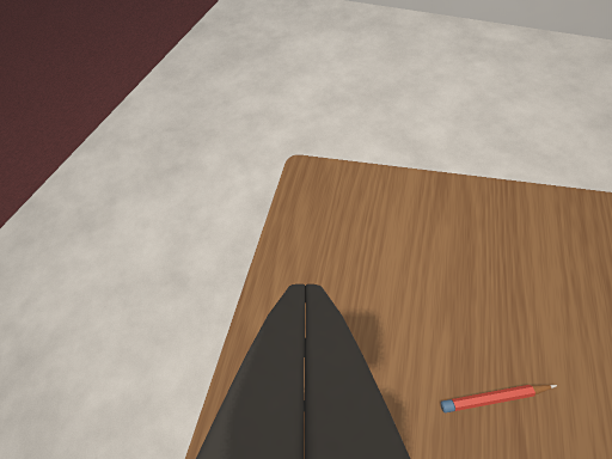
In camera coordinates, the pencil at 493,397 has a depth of 30.4 cm.
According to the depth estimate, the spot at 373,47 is 56.7 cm from the camera.
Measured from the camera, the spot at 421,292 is 36.3 cm away.
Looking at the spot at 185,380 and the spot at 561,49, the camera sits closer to the spot at 185,380.
